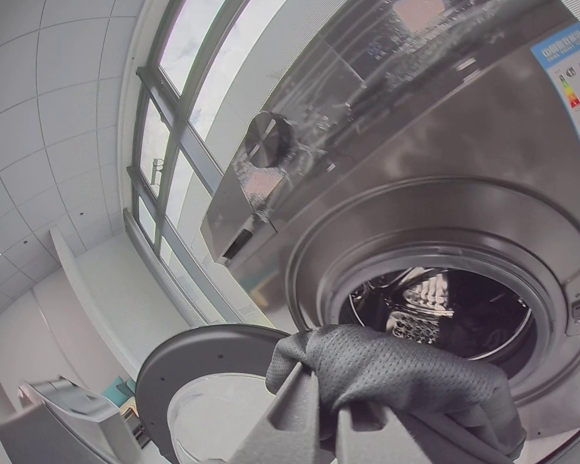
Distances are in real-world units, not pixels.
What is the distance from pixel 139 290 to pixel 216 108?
325.9 centimetres

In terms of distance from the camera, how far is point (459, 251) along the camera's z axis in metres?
0.148

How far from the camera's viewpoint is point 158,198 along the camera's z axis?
2.463m

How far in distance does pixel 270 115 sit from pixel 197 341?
347 mm

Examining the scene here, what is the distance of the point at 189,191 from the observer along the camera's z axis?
192.2 centimetres

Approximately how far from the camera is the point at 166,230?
2663mm

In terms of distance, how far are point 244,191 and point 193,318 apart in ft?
12.518

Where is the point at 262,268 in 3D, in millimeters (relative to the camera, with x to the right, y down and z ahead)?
(-46, 60, 339)

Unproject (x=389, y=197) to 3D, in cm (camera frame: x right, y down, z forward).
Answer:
(8.8, -3.2, 17.0)

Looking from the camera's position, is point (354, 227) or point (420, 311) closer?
point (354, 227)

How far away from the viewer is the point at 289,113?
0.611 ft

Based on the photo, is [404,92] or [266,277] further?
[266,277]

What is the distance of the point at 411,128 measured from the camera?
13.1cm

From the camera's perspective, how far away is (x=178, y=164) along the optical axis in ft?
6.072

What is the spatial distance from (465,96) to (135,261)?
14.046 feet

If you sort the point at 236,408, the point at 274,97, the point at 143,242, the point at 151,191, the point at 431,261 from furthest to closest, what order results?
the point at 143,242 → the point at 151,191 → the point at 236,408 → the point at 274,97 → the point at 431,261

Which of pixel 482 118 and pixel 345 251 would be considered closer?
pixel 482 118

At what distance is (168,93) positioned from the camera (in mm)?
1518

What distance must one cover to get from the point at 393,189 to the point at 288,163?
0.106 metres

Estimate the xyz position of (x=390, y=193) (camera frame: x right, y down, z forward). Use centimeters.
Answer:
(8.8, -3.5, 16.7)

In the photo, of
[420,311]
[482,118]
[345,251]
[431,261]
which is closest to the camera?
[482,118]

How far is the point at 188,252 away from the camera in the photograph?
2650 mm

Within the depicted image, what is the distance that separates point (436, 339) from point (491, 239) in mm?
384
